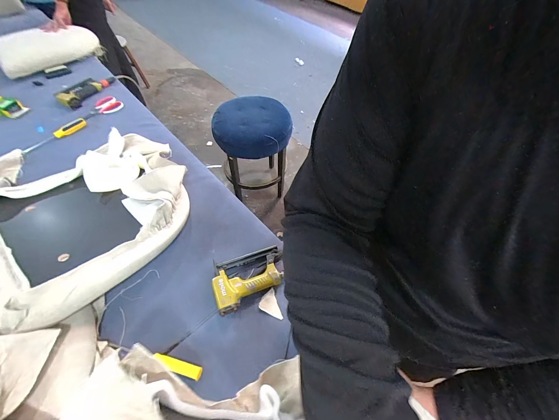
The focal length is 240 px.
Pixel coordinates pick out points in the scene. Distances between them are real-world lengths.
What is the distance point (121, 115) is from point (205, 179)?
56.4 cm

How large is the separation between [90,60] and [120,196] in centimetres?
120.6

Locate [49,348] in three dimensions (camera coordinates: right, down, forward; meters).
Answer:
(-0.428, 0.258, 0.455)

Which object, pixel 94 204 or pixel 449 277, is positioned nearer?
pixel 449 277

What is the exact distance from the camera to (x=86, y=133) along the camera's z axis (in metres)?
1.013

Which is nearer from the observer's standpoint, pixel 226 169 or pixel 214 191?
pixel 214 191

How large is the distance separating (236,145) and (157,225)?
788mm

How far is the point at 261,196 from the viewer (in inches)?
69.08

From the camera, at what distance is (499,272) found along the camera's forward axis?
21.5cm

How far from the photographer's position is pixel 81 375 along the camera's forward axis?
49.0cm

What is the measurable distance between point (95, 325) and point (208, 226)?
353 millimetres

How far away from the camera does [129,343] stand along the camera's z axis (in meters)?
0.546

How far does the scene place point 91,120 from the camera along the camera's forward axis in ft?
3.384

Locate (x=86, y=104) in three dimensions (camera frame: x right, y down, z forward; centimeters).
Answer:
(-83.2, -45.4, 105.2)

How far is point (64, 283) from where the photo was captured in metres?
0.487

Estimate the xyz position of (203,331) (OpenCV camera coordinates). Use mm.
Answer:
(-184, 294, 593)

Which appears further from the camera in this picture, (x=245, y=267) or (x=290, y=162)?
(x=290, y=162)

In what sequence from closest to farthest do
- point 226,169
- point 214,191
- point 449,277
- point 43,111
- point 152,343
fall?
point 449,277
point 152,343
point 214,191
point 43,111
point 226,169

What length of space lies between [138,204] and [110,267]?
18.6cm

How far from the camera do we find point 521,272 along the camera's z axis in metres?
0.200

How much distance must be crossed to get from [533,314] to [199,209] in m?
0.756

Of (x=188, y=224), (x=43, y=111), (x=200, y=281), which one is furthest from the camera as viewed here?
(x=43, y=111)

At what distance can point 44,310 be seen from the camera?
1.502 ft
